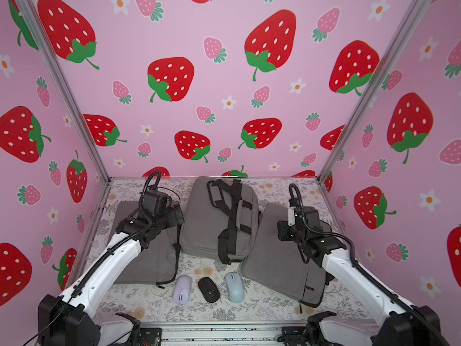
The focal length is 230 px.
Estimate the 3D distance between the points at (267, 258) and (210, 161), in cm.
57.0
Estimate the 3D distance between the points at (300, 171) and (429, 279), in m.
0.713
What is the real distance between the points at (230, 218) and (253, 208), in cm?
15.3
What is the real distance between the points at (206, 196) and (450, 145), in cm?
82.1
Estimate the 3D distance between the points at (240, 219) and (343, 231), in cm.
52.2
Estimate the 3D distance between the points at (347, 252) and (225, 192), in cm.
61.1
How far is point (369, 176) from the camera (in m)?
0.917
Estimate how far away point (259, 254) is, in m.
0.911
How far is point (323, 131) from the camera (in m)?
1.067
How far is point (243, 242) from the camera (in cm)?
93.5
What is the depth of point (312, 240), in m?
0.640
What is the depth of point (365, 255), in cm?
94.3
